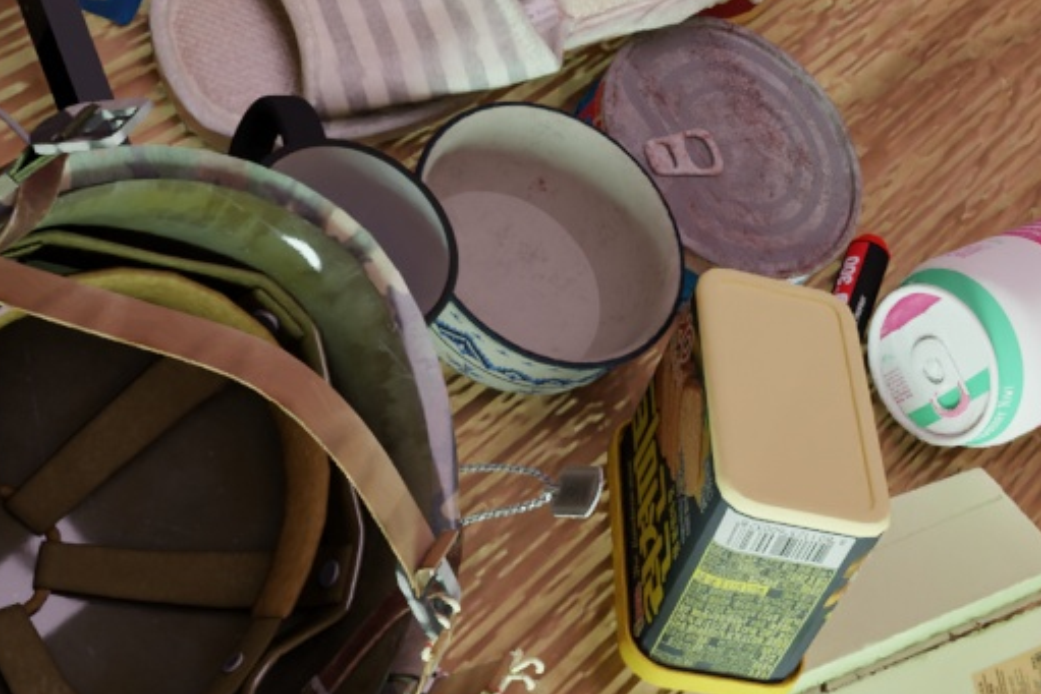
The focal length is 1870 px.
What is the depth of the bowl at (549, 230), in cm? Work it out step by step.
Edges: (546, 106), (546, 394)
Real size ≈ 11.4 cm
Apparent size = 394 − 106 = 288 px
Depth = focal length × real size / apparent size = 1870 × 11.4 / 288 = 74.0 cm
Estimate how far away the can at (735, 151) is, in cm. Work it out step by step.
Edges: (637, 34), (818, 273)
Real size ≈ 13.2 cm
Apparent size = √((818 − 637)² + (273 − 34)²) = 300 px
Depth = focal length × real size / apparent size = 1870 × 13.2 / 300 = 82.3 cm
